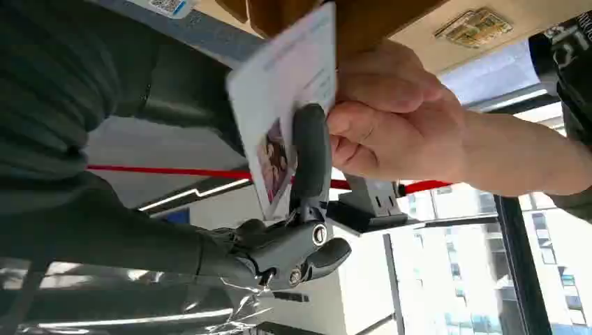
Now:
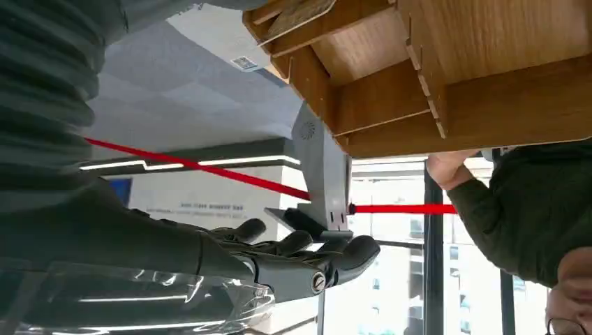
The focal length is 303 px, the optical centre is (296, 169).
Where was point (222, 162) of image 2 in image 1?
hidden
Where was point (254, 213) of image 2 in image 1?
hidden
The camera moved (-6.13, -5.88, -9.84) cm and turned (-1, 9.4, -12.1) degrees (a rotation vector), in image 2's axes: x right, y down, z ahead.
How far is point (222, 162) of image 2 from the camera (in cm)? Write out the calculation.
In image 1: hidden, so can't triangulate
Depth by eye: about 350.4 cm
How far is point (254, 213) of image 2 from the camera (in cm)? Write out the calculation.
In image 1: hidden, so can't triangulate
Depth by eye: about 300.0 cm
